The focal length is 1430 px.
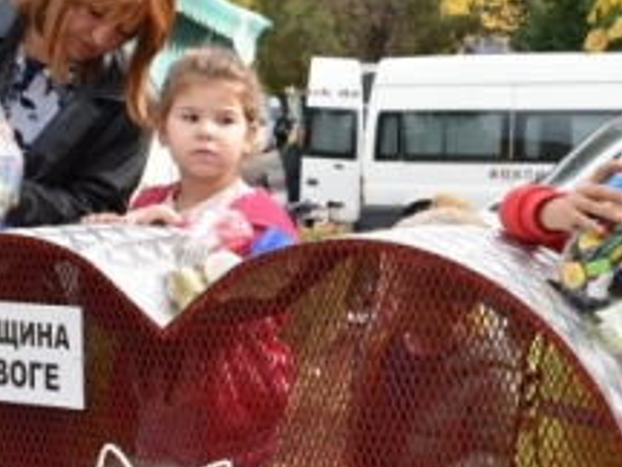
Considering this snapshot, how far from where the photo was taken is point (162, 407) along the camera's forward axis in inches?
82.3

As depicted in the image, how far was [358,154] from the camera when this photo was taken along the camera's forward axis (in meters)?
20.4

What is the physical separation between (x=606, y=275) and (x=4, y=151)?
1066 millimetres

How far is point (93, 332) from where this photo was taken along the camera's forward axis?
7.06 ft

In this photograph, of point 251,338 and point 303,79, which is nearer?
point 251,338

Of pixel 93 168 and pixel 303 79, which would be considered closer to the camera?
pixel 93 168

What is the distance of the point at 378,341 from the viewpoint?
196cm

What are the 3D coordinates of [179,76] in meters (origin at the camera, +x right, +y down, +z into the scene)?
(-0.25, -0.30, 2.76)

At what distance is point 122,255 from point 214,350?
219mm

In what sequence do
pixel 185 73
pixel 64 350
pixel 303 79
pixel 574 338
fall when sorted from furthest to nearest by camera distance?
pixel 303 79 → pixel 185 73 → pixel 64 350 → pixel 574 338

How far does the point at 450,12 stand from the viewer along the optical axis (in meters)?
30.6

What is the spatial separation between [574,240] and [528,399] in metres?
0.22

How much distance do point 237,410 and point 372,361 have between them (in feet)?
0.71

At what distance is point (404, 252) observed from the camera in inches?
72.9

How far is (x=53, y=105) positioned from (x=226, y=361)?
99cm

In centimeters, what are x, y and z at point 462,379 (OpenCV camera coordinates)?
(20, 19, 191)

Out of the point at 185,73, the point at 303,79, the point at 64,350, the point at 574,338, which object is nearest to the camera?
the point at 574,338

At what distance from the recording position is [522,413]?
6.19 ft

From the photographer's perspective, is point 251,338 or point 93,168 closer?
point 251,338

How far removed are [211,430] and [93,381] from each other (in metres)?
0.22

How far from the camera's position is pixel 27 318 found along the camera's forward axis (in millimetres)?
2103

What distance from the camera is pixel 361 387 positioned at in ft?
6.48

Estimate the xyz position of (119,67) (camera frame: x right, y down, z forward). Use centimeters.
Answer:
(-38, -33, 286)
